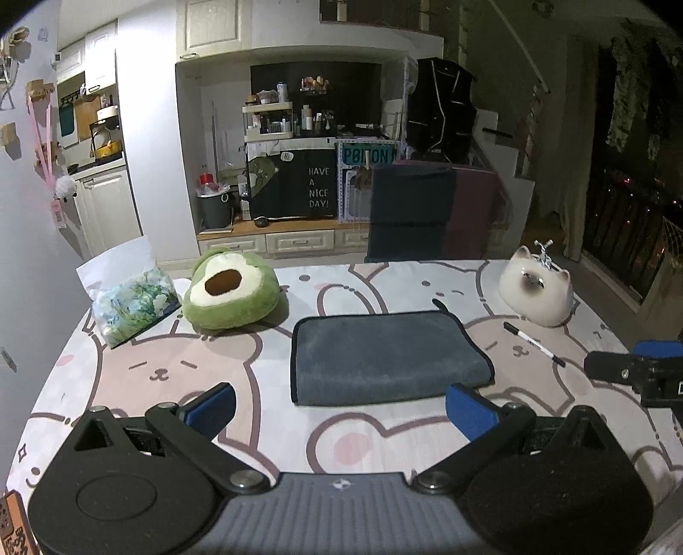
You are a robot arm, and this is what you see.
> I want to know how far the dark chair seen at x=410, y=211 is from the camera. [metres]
It's 1.294 meters away.
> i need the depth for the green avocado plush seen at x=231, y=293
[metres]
About 0.501 meters from the camera.
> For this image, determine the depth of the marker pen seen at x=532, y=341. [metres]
Roughly 0.520 meters from the viewpoint.
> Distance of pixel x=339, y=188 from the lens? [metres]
I'd estimate 2.061 meters.
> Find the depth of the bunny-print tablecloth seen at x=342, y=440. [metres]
It's roughly 0.384 meters from the lens.
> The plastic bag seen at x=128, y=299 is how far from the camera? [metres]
Roughly 0.505 meters.
